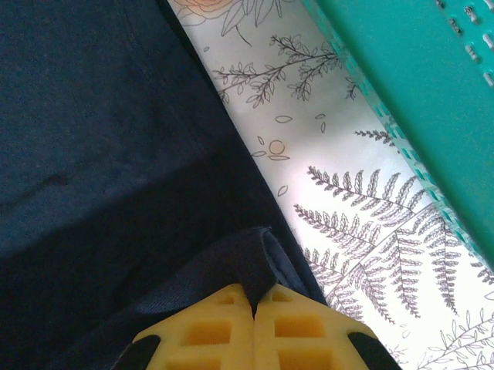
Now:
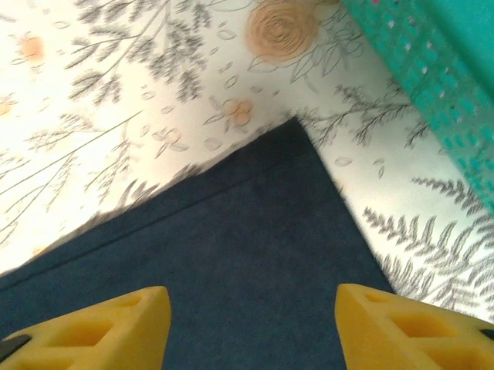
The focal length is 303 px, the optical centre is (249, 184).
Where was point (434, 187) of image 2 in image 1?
[377, 138]
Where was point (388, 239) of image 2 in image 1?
[335, 195]
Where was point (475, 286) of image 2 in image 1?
[419, 234]
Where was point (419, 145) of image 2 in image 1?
[361, 95]
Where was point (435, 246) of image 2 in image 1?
[381, 198]
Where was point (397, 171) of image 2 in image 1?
[340, 124]
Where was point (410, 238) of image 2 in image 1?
[356, 192]
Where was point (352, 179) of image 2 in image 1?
[294, 136]
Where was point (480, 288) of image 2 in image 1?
[424, 235]
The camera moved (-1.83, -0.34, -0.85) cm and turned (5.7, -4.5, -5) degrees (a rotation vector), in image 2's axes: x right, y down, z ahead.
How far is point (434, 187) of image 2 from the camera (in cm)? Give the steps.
Same point in image 1: (377, 138)
Lens distortion: small
Without the rotation = (377, 138) rotated by (-5.7, 4.5, 5) degrees = (407, 180)
Disparity in x = 407 - 434 = -27 px
Pixels from centre = 407 - 249 = 158 px
Depth = (focal length * move right - pixels from centre * move ahead) / disparity = (303 * (-1.83) - 158 * (-0.85)) / (-27) = (-554.49 - (-134.3)) / (-27) = -420.19 / (-27) = 15.6 cm
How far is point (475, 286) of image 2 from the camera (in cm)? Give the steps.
Same point in image 1: (419, 234)
Lens distortion: small
Without the rotation = (419, 234) rotated by (-5.7, 4.5, 5) degrees = (450, 286)
Disparity in x = 450 - 475 = -25 px
Pixels from centre = 450 - 249 = 201 px
Depth = (focal length * move right - pixels from centre * move ahead) / disparity = (303 * (-1.83) - 201 * (-0.85)) / (-25) = (-554.49 - (-170.85)) / (-25) = -383.64 / (-25) = 15.3 cm
